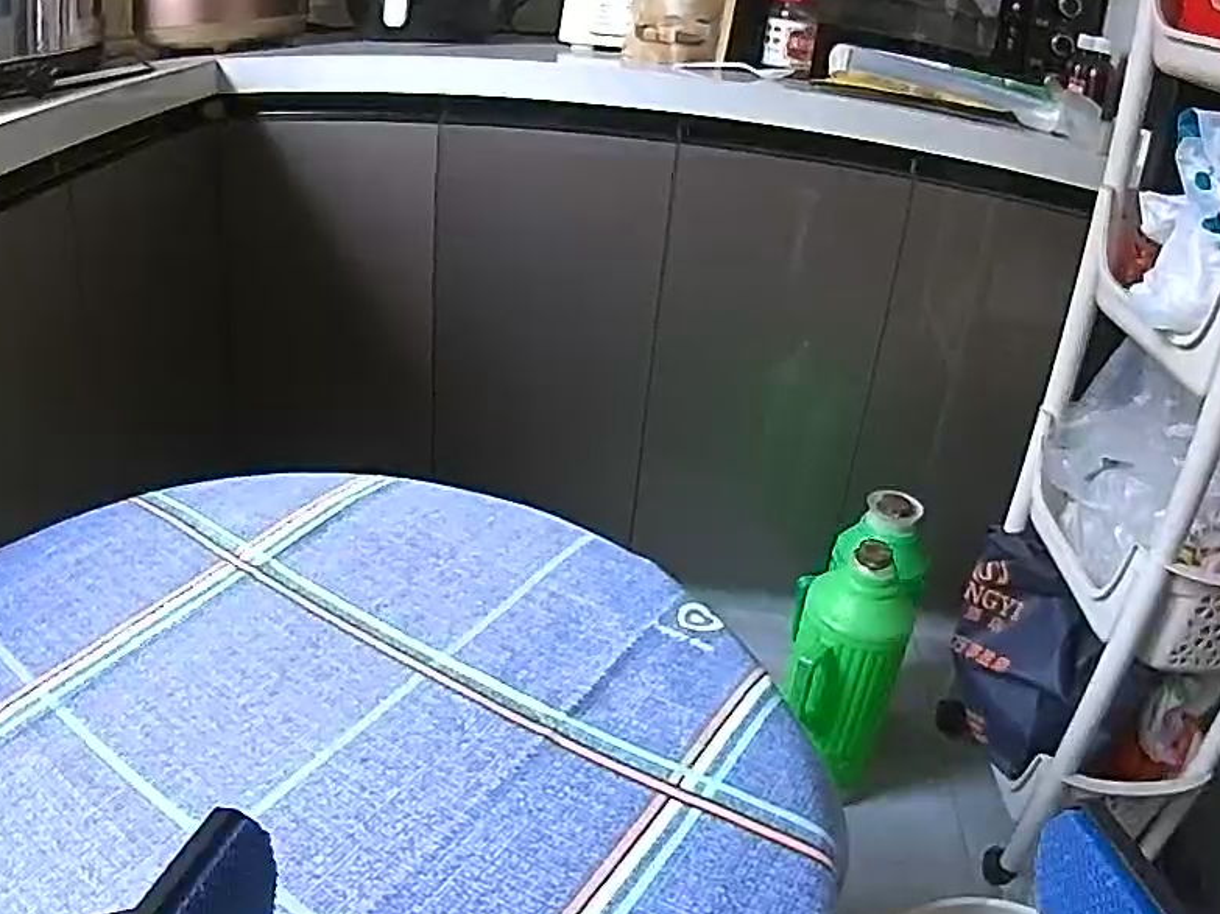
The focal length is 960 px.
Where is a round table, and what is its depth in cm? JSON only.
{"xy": [313, 757], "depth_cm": 44.8}
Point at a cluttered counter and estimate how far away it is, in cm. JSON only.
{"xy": [530, 72], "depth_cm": 106.7}
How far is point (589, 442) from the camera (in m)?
1.354
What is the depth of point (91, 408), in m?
0.943
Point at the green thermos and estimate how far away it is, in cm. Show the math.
Location: (849, 651)
Edge pixels: (792, 644), (898, 675)
Apparent span = √((898 - 792)² + (675 - 644)²) = 110 px
Actual span ≈ 13.0 cm
Distance from the camera = focal length · actual span / apparent span = 960 · 13.0 / 110 = 113.5 cm
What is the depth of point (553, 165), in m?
1.141
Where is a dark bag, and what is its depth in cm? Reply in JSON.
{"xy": [1022, 651], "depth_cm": 105.7}
